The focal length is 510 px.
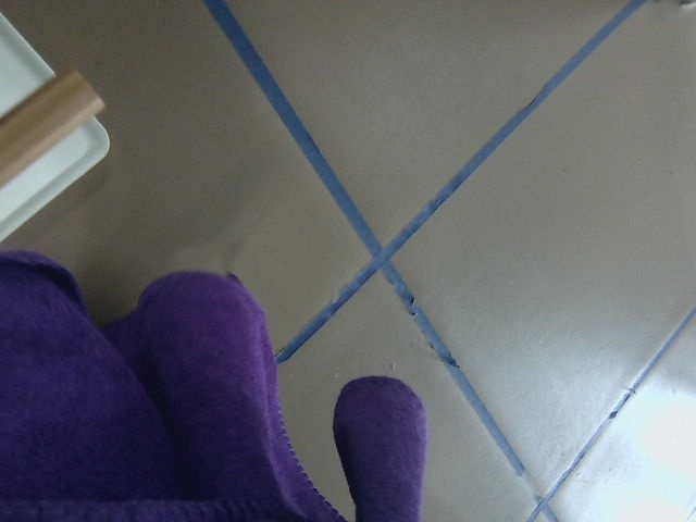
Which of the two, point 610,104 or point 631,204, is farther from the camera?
point 631,204

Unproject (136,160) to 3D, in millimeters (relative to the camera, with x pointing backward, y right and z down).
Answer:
(-269, -113, -55)

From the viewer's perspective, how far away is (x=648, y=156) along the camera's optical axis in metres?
0.512

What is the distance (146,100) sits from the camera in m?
0.264

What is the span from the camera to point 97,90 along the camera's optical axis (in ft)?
0.825

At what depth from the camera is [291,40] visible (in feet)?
0.967

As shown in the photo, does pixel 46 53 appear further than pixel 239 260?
No

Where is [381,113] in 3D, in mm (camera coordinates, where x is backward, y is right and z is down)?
(-338, 22, -101)

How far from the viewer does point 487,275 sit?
0.433 meters

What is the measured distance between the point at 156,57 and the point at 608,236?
0.446 metres

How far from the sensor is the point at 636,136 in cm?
49.2

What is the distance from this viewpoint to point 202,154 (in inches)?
11.24

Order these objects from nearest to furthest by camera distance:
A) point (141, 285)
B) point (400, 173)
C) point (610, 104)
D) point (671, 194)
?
point (141, 285), point (400, 173), point (610, 104), point (671, 194)

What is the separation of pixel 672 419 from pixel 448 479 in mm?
425

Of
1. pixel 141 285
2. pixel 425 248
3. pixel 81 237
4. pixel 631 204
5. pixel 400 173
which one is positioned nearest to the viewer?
pixel 81 237

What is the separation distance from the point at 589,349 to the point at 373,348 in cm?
29.0

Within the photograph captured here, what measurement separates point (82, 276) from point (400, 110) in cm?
22.3

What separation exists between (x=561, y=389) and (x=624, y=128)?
0.887 feet

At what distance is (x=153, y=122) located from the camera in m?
0.268

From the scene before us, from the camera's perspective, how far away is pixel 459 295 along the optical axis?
421 millimetres

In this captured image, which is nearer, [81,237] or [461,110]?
[81,237]

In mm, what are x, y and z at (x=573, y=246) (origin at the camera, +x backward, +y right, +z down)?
(-485, 216, -17)

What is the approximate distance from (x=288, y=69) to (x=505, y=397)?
14.21 inches
